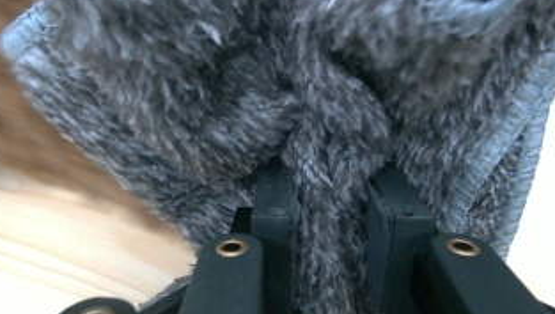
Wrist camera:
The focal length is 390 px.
**Question:** Which is the far one, the spot at x=54, y=245 or the grey fluffy cloth at x=316, y=89? Reply in plain English.
**Answer:** I think the spot at x=54, y=245.

**Question:** Need to know the nearer one: the spot at x=130, y=13 or the spot at x=135, y=160. Reply in plain English.
**Answer:** Going with the spot at x=130, y=13.

**Question:** Between the spot at x=458, y=302 and the spot at x=273, y=275, which is at greater depth? Reply in plain English.
**Answer:** The spot at x=273, y=275 is further away.

